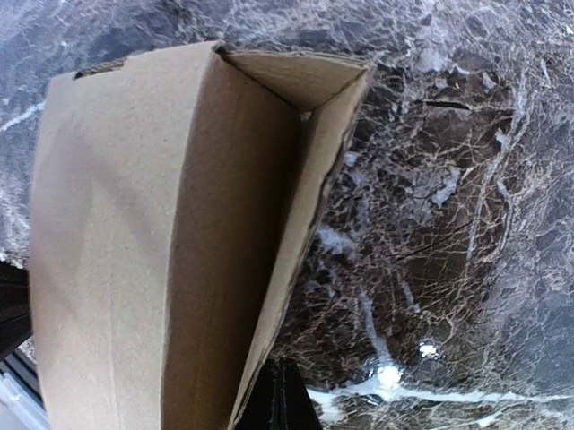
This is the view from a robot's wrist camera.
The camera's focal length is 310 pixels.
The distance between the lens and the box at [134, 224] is 2.9 in.
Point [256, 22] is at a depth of 4.6 in.
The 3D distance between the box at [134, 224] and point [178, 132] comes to 1.0 in.
